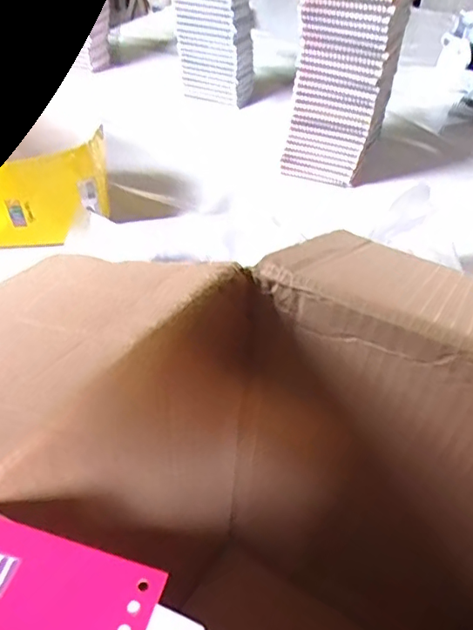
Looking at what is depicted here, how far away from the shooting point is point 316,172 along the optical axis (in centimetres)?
92.9

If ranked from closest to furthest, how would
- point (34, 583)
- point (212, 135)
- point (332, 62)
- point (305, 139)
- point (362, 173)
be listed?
1. point (34, 583)
2. point (332, 62)
3. point (305, 139)
4. point (362, 173)
5. point (212, 135)

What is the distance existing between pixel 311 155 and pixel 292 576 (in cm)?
69.1

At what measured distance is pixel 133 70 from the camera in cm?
115.0

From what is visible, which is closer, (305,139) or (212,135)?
(305,139)

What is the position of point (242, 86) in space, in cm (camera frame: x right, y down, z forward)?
(1.2, -46.8, 115.6)

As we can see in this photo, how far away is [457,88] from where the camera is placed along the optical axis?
1229mm

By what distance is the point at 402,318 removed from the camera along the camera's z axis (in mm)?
236

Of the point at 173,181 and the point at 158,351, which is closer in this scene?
the point at 158,351

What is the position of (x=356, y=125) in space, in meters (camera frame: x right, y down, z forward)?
(0.185, -0.289, 0.861)

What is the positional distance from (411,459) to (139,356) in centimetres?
16.1

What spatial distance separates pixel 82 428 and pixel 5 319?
9.5cm

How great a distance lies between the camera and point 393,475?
30.0 centimetres

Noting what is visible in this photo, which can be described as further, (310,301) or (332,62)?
(332,62)

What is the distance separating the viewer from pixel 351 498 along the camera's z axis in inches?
13.14

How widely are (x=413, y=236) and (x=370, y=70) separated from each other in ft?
0.893

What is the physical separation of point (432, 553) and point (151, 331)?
22.7 cm

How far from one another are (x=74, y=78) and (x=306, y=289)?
3.622ft

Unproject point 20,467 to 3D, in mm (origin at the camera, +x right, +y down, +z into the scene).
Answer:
(-73, 52, 177)

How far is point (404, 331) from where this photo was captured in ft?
0.774

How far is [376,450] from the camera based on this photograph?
0.966 ft

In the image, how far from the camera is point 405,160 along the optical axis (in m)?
1.042

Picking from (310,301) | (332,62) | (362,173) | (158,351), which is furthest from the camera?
(362,173)
